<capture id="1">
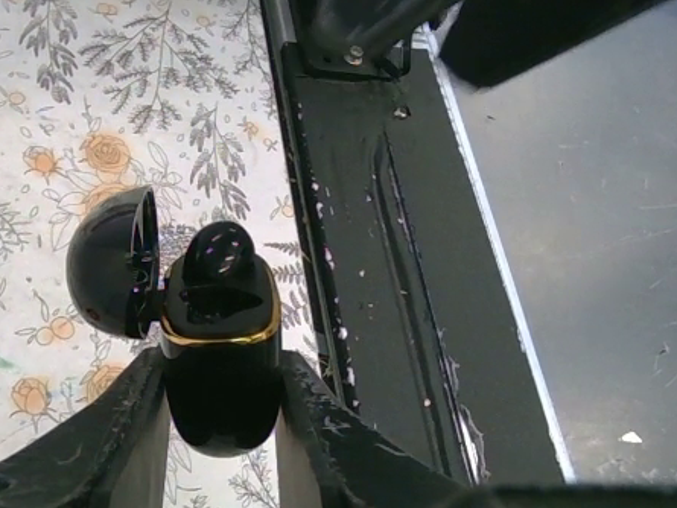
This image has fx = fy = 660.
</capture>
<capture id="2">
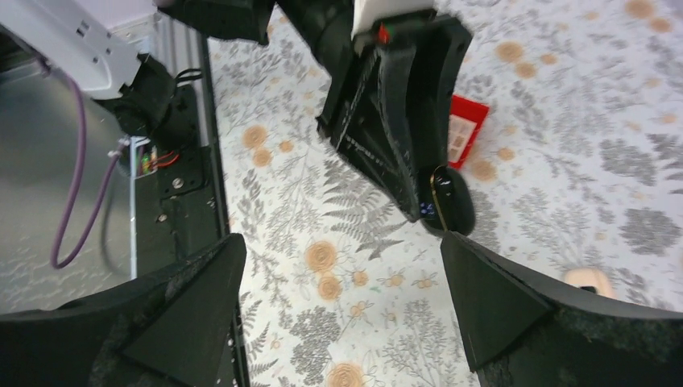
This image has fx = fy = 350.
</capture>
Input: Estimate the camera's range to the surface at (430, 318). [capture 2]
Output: That's 39.8 centimetres.
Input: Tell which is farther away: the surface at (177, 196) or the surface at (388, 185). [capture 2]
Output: The surface at (177, 196) is farther.
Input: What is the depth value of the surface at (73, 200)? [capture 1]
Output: It's 35.5 centimetres away.
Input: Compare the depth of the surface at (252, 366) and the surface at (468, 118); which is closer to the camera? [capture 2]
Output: The surface at (252, 366) is the nearer one.
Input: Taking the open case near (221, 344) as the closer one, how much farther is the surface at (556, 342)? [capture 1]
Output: By about 32.8 centimetres.
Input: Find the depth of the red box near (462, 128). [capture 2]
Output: Depth: 48.0 centimetres.
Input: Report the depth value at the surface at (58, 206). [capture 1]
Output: The depth is 35.0 centimetres.
